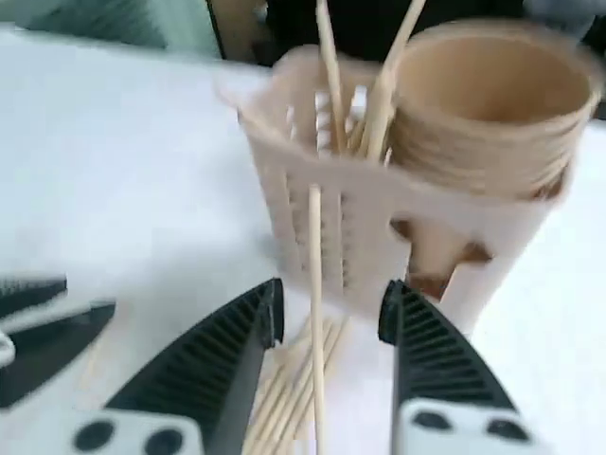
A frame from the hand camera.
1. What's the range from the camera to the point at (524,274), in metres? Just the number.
0.306
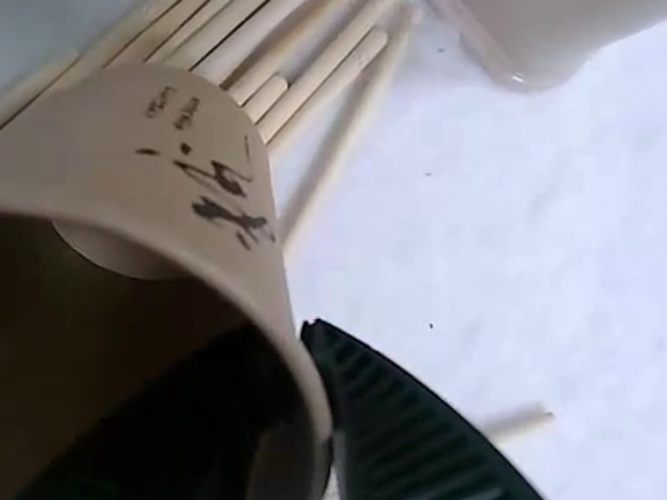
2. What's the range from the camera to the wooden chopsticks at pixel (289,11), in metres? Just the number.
0.184
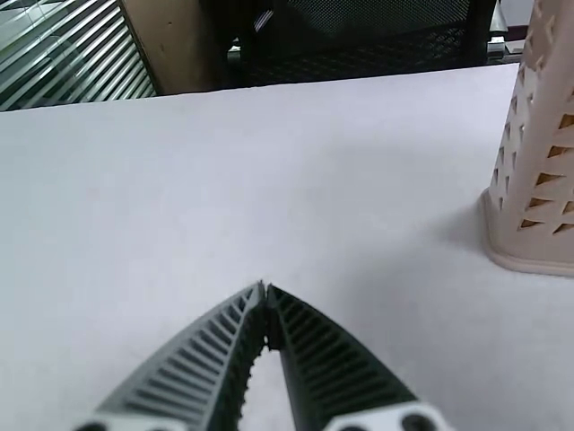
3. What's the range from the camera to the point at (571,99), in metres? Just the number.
0.178
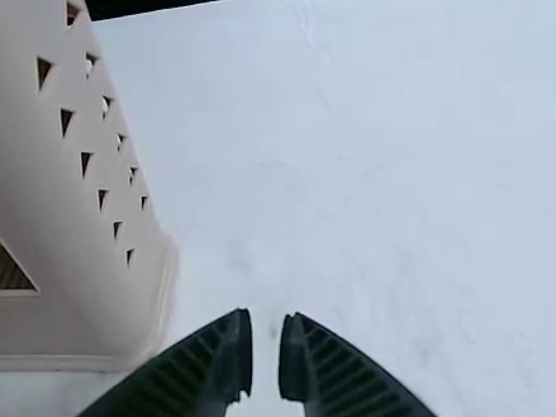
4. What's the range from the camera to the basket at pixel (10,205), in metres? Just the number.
0.155
